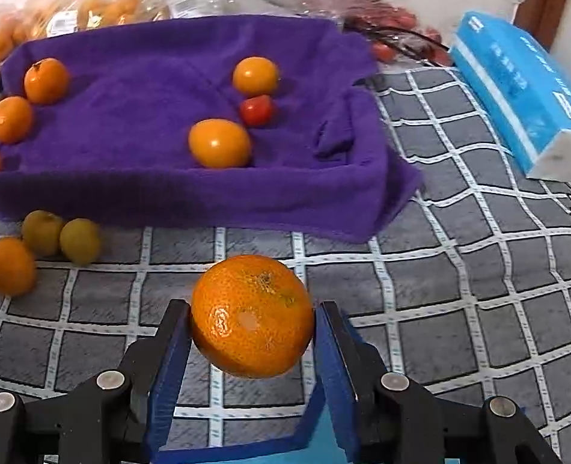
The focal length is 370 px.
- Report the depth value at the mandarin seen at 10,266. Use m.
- 0.157 metres
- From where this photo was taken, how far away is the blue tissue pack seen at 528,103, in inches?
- 8.5 inches
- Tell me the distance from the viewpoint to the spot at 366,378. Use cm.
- 8.0 centimetres
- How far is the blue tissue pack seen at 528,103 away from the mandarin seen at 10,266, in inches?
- 13.7 inches
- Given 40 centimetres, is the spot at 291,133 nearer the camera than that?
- yep
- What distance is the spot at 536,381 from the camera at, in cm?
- 14.9 centimetres
